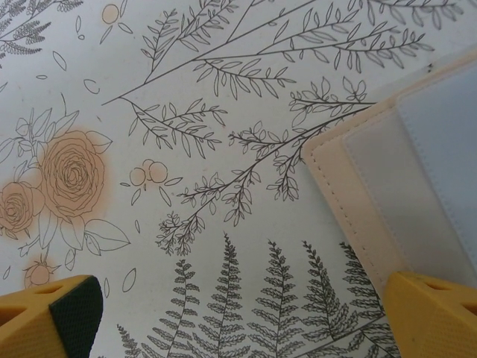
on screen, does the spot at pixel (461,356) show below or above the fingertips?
The spot at pixel (461,356) appears below the fingertips in the shot.
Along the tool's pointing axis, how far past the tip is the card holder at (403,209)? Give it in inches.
Looks like 0.5 inches.
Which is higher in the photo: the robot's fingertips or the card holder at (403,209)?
The card holder at (403,209) is higher in the photo.
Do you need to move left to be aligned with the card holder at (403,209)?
No
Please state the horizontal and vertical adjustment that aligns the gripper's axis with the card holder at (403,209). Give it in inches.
It's 2.1 inches to the right and 0.9 inches up.
